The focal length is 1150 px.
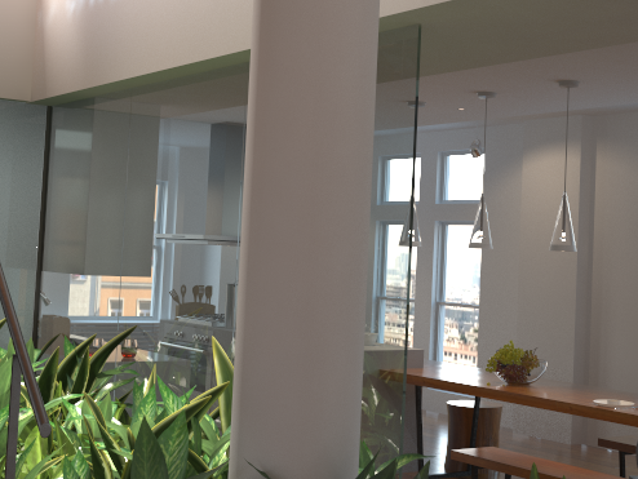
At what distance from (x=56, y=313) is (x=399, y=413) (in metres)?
3.26

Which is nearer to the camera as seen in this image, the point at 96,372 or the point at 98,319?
the point at 96,372

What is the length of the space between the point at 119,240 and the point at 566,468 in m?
2.62

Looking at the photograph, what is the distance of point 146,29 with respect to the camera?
5.45m

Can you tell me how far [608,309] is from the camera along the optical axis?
9173 millimetres

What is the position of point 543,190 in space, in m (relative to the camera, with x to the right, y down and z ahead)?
(1.92, -0.42, 9.69)

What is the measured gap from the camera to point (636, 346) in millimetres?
8925

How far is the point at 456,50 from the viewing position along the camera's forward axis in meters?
4.39

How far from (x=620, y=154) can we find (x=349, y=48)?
675cm

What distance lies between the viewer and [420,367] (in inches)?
312

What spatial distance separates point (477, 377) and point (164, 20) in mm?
3349

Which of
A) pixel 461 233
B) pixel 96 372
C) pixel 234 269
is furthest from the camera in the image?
pixel 461 233

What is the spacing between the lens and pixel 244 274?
2.87 meters

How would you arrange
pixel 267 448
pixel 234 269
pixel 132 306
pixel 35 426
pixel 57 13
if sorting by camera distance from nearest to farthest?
pixel 267 448
pixel 35 426
pixel 234 269
pixel 132 306
pixel 57 13

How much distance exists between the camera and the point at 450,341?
36.0ft

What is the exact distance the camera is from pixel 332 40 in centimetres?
280

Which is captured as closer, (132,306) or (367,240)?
(367,240)

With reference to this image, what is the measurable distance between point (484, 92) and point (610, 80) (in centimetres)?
92

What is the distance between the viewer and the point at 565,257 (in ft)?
31.0

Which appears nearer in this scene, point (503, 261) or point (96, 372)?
point (96, 372)

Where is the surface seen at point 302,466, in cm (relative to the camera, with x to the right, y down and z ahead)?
(-4, 54, 278)

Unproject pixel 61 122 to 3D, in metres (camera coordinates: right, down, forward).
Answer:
(-1.50, -0.69, 6.74)

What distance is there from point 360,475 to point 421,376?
4677 millimetres
